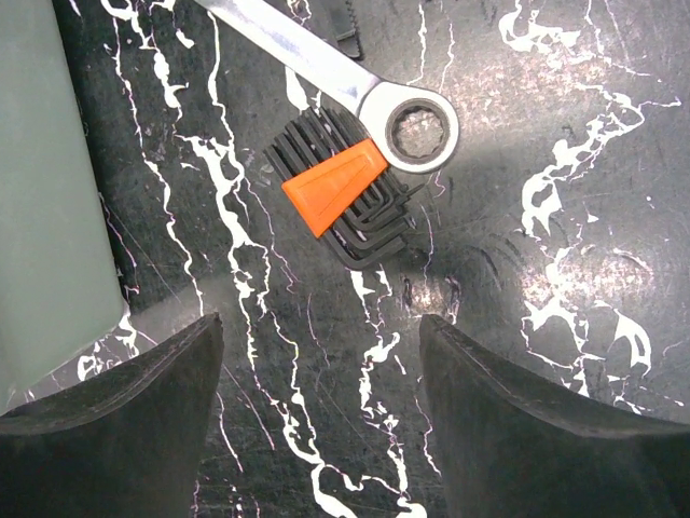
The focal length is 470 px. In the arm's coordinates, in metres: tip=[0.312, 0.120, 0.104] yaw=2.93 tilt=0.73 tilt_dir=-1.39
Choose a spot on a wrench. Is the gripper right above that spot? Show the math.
Wrench: at (376, 99)
Where the gripper would land: (375, 267)
Gap right in the picture ≈ 0.001 m
Gap up in the picture ≈ 0.078 m
Picture right, in the arm's axes = (cos(yaw), sin(yaw)) = (cos(2.93), sin(2.93)) = (-0.978, 0.210)
Picture up, in the arm's axes = (-sin(yaw), cos(yaw)) = (-0.210, -0.978)
Move = gap right * picture right + gap up * picture up = 0.001 * (-0.978, 0.210) + 0.078 * (-0.210, -0.978) = (-0.017, -0.076) m
Goal = tip + move = (0.312, 0.120) + (-0.017, -0.076) = (0.295, 0.044) m
Distance to move = sqrt((-0.017)^2 + (-0.076)^2) = 0.078 m
Lined up (within 0.02 m)? 0.078 >= 0.02, so no
